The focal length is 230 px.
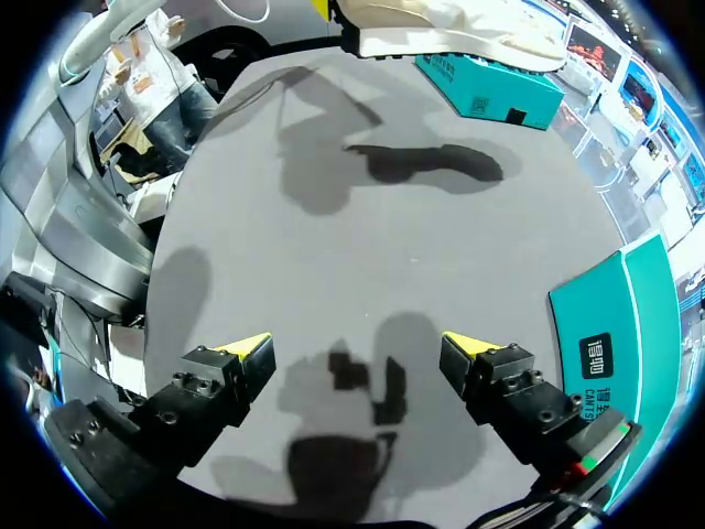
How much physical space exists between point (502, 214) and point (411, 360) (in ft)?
0.83

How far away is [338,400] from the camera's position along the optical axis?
213mm

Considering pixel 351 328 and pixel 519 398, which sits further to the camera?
pixel 351 328

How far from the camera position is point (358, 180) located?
0.34 m

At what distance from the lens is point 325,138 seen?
38.3cm

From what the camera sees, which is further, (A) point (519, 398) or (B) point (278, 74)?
(B) point (278, 74)

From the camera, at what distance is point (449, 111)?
42.3 centimetres

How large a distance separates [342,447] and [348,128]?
490 millimetres

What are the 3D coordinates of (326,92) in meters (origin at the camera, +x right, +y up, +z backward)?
(-0.075, 0.393, -0.468)

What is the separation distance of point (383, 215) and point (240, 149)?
31.7 centimetres

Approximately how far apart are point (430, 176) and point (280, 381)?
346 mm

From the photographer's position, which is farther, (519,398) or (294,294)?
(294,294)

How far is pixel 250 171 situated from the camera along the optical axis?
1.170ft

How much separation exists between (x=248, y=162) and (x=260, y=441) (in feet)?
1.41

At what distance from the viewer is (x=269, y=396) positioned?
214 millimetres

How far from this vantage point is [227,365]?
2.45 inches

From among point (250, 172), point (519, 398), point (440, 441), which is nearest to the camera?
point (519, 398)

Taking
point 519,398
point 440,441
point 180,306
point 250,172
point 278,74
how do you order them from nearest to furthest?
point 519,398 < point 440,441 < point 180,306 < point 250,172 < point 278,74

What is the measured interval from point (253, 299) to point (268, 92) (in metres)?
0.56

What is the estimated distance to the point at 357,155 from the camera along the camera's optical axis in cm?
35.9

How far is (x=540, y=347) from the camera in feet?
0.72

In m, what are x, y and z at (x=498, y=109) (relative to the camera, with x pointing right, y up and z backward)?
(0.319, 0.326, -0.384)

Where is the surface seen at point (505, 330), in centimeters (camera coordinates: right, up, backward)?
(18.1, -9.4, -23.5)
